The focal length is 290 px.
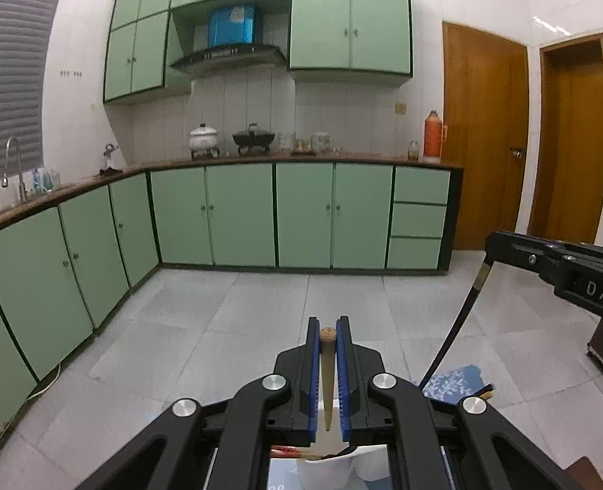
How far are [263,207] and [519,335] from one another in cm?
173.9

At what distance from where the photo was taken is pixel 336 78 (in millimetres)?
1831

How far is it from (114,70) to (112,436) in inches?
95.02

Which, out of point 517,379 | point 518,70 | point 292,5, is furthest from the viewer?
point 518,70

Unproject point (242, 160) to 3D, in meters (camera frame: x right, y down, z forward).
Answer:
(-0.380, -0.533, 1.763)

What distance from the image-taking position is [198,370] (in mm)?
1145

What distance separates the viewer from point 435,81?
1.88 m

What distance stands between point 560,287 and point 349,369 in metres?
0.10

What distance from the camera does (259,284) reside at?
1.88 m

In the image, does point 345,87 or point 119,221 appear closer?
point 119,221

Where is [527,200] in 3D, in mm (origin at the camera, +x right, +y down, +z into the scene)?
(2056, -424, 2056)

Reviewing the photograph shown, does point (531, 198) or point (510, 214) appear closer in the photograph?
point (531, 198)

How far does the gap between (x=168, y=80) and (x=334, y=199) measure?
1518 mm

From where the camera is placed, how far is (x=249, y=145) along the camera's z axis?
6.377 ft

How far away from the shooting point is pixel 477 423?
0.166ft

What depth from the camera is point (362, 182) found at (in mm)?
1724

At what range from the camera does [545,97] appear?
5.284 ft

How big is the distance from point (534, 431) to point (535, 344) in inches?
24.08

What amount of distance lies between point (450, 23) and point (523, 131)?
1.15 metres

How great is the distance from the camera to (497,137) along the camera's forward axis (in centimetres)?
196.2

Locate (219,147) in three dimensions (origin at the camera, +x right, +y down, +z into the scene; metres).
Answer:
(-0.690, -0.799, 2.254)

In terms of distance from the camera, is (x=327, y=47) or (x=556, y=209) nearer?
(x=327, y=47)

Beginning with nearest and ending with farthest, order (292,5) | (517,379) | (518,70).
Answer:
(517,379) < (292,5) < (518,70)
